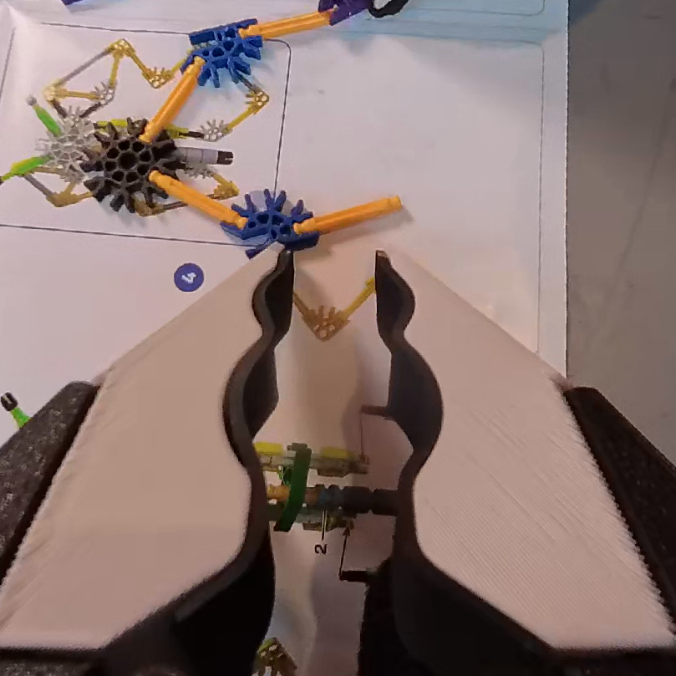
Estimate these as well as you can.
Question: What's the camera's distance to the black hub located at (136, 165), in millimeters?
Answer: 160 millimeters

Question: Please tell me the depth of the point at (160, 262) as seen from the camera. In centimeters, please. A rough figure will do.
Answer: 16 centimeters

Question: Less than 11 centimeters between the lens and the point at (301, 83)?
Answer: no

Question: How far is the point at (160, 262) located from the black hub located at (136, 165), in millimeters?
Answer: 25 millimeters

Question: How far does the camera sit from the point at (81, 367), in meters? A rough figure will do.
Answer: 0.15 meters

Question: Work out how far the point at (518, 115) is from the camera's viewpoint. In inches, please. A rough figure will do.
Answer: 6 inches

